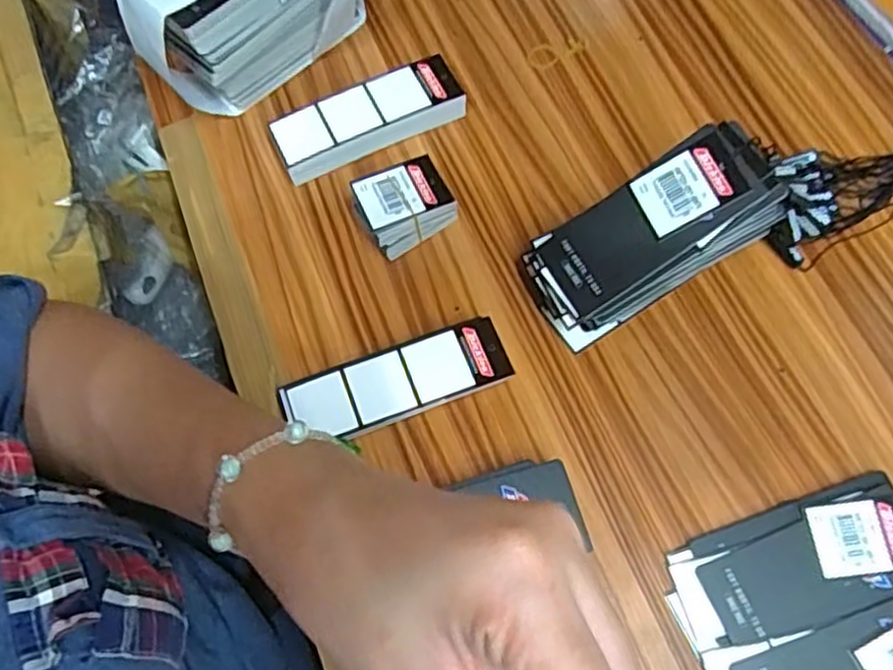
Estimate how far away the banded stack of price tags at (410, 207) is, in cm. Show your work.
Edge pixels: (364, 227), (442, 178)
True size ≈ 5.5 cm
Size in the image = sqrt((442 - 364)^2 + (227 - 178)^2) = 92 px
Focal length ≈ 710 px
Depth = focal length * true size / size in the image = 710 * 5.5 / 92 = 42.4 cm
